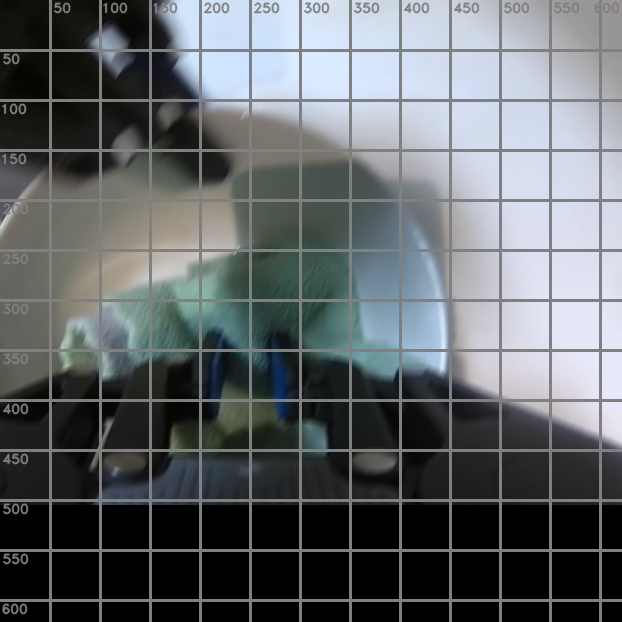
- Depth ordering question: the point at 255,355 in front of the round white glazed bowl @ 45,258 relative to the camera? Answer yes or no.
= Yes
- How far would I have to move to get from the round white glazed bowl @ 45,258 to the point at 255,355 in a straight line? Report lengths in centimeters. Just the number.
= 13.5
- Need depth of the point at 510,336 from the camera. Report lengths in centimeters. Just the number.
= 25.3
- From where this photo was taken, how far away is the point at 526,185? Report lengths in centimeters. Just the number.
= 28.9
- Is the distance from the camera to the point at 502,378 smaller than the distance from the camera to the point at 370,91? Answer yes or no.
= Yes
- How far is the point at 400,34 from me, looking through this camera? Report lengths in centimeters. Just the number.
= 31.9
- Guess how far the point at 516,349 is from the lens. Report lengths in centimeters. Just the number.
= 25.1
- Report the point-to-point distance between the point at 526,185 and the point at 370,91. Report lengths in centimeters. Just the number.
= 13.8
